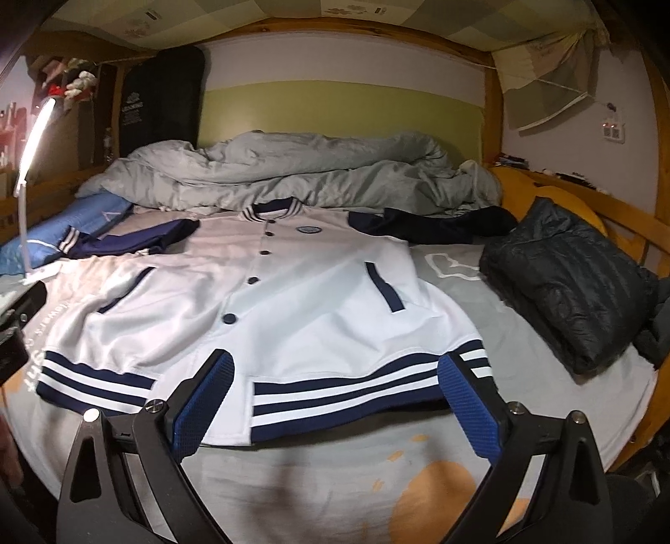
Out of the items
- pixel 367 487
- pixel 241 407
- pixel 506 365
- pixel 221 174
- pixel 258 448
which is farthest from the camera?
pixel 221 174

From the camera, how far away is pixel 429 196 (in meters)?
0.86

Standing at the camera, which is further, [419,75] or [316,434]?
[419,75]

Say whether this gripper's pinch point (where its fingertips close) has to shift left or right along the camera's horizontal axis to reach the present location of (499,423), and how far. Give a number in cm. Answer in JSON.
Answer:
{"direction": "right", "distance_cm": 4.9}

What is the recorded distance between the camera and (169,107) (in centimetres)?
85.4

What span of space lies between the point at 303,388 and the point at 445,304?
20.0cm

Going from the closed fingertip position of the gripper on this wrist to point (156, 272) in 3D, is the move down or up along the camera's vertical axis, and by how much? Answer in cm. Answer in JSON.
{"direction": "up", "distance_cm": 4.8}

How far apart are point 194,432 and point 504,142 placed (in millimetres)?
1575

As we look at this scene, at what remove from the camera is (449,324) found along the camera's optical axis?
0.875ft

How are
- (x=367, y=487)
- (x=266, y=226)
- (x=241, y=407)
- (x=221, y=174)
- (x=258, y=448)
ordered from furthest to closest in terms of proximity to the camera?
(x=221, y=174)
(x=266, y=226)
(x=241, y=407)
(x=258, y=448)
(x=367, y=487)

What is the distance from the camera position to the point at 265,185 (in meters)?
0.79

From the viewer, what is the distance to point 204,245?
54.2 centimetres

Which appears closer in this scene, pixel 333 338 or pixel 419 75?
pixel 333 338

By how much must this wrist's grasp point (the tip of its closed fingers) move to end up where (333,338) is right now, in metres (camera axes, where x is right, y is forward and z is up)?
(-0.001, 0.143, -0.027)

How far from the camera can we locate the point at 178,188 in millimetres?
790

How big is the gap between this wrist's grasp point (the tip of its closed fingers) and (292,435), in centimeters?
10.6

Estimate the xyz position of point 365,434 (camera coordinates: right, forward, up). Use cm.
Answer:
(2.6, 18.0, -12.5)

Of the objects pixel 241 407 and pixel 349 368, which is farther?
pixel 349 368

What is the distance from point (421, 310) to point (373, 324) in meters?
0.06

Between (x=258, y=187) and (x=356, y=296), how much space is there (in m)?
0.61

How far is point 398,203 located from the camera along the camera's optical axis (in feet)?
2.67

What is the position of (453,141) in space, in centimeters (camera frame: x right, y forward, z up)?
(62.3, 110.1, 71.9)

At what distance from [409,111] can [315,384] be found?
50.55 inches

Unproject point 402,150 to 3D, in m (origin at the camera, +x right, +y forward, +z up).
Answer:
(0.270, 0.904, 0.512)

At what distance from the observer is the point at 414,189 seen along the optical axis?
0.81 m

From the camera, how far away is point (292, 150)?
797 millimetres

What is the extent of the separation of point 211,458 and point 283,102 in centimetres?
128.5
